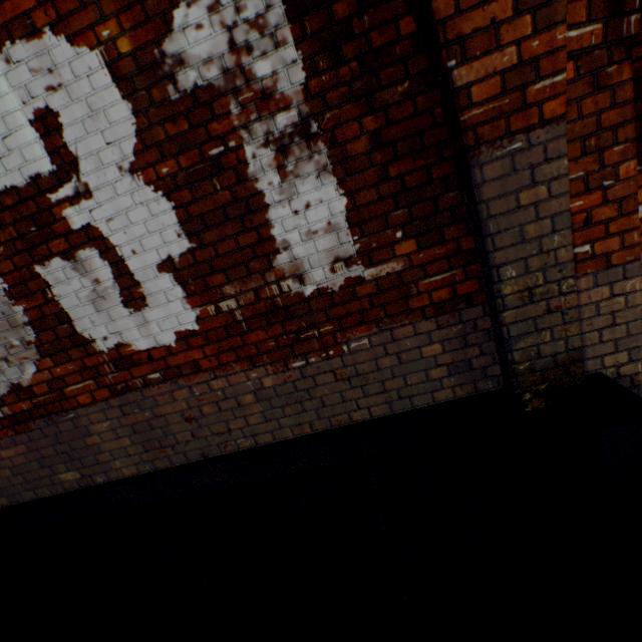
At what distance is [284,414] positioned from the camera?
2477 millimetres

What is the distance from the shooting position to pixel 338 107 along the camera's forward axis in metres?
1.82

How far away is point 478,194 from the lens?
5.64ft

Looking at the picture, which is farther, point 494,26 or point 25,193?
point 25,193

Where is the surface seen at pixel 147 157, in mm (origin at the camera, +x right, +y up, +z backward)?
(-1063, 1001, -1972)

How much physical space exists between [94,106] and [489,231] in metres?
2.40

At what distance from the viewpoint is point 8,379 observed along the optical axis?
2.56 metres

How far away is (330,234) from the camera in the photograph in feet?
6.68

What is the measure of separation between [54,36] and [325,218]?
1.82 meters

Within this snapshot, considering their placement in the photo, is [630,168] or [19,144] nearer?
[630,168]

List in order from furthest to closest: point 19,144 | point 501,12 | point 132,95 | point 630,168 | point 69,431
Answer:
point 69,431, point 19,144, point 132,95, point 630,168, point 501,12

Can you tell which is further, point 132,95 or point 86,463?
point 86,463

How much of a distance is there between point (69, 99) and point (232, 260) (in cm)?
130

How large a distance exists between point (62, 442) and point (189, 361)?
1.45m

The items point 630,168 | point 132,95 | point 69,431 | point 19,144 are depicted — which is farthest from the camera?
point 69,431

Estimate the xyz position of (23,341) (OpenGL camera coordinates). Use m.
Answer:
(-2.26, -0.16, -2.44)

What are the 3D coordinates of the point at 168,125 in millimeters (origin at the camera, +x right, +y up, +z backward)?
(-909, 1160, -1908)

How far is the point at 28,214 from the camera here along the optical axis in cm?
213

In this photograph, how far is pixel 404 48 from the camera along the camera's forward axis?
5.62 feet

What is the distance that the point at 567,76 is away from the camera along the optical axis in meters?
1.62

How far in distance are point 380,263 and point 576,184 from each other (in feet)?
3.70

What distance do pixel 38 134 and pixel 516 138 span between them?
2.76 m

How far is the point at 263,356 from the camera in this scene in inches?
92.0
